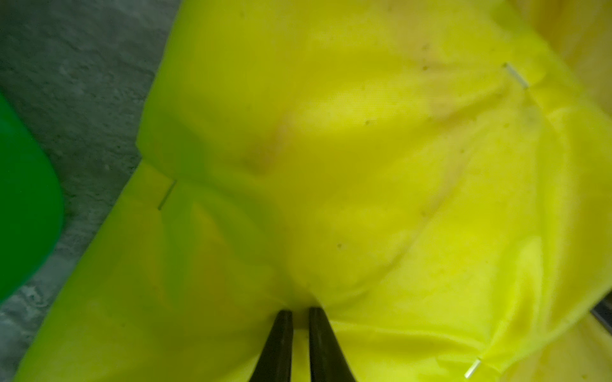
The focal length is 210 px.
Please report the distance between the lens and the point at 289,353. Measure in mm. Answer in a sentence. Seen from the camera, the point at 289,353 lies at a depth of 76mm.
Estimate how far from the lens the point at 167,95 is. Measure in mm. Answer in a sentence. The camera sees the point at 167,95 at a depth of 80mm.
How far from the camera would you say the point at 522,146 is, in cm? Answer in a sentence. Measured from the camera, the point at 522,146 is 8.6cm away.
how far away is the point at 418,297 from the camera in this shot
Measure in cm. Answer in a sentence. Along the camera's viewing axis, the point at 418,297 is 9.8cm out.
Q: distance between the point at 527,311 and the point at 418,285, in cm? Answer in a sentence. distance from the point at 527,311 to the point at 418,285 is roughly 5.7cm
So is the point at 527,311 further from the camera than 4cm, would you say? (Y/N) Y
